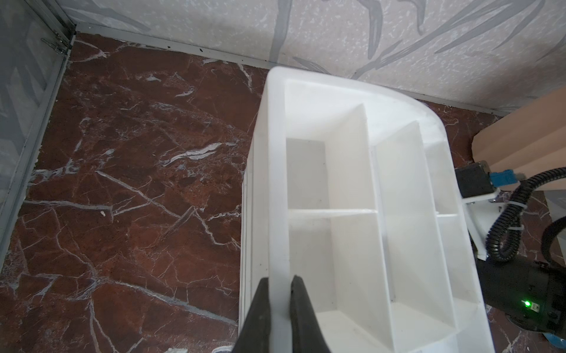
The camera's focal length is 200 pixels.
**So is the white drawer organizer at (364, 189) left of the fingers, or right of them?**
Right.

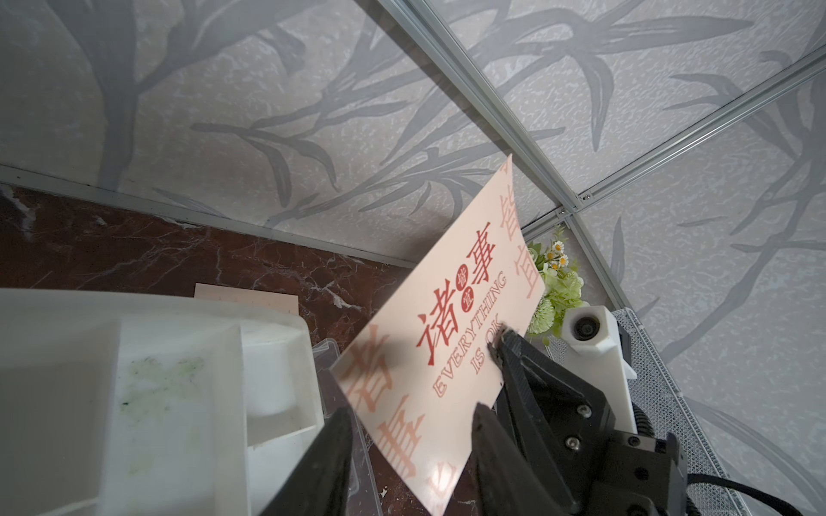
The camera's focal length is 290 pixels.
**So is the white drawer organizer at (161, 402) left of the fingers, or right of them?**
Left.

